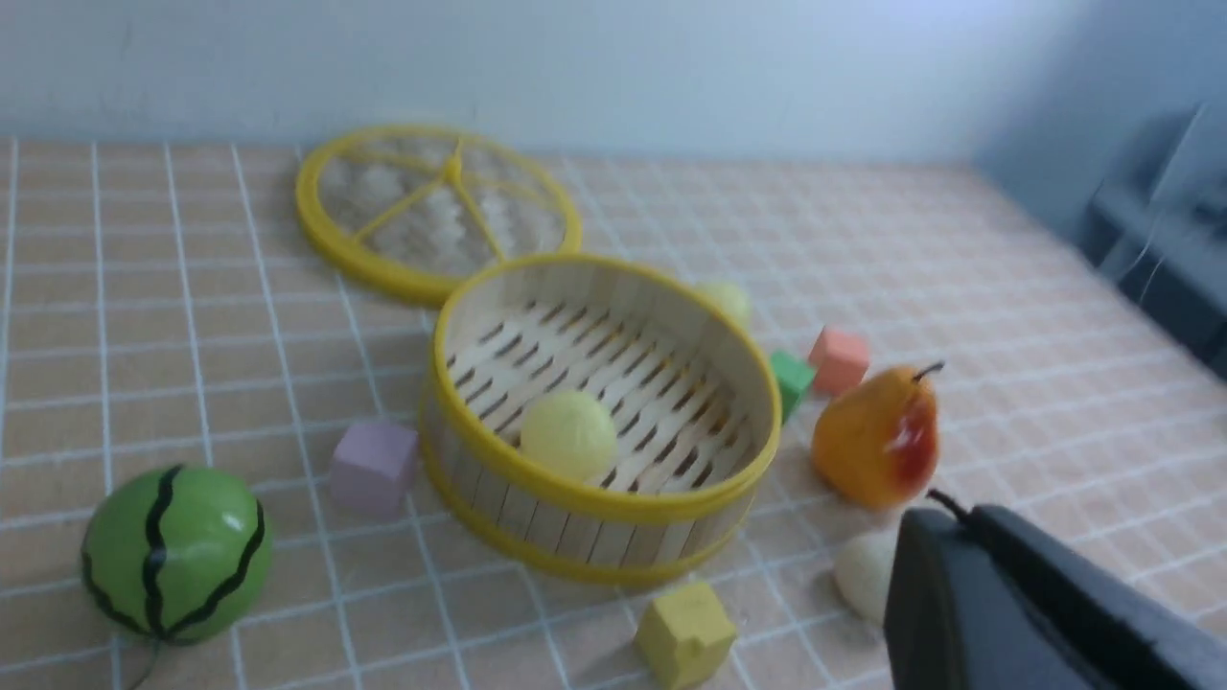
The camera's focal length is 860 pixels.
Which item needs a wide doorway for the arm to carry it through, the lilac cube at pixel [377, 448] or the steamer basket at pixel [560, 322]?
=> the steamer basket
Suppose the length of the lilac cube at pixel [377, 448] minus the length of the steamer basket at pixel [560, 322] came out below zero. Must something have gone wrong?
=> no
